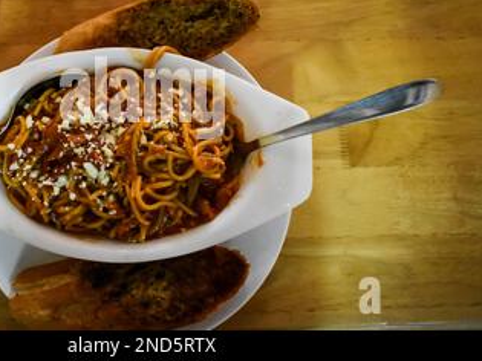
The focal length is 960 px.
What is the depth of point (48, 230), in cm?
59.7
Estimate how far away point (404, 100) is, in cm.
54.6
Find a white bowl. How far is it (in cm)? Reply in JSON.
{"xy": [6, 217], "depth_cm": 58.9}
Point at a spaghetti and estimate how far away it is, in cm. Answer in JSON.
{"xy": [117, 169], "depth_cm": 59.9}
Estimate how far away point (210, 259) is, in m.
0.63
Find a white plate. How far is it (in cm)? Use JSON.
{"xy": [248, 243], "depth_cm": 63.2}
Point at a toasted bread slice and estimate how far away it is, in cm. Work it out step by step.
Location: (129, 292)
Edge pixels: (9, 302), (245, 277)
Apparent size = √((245 - 9)² + (302 - 277)²) = 237 px
Actual size ≈ 15.5 cm
Distance from the camera = focal length · actual size / apparent size = 960 · 15.5 / 237 = 62.8 cm
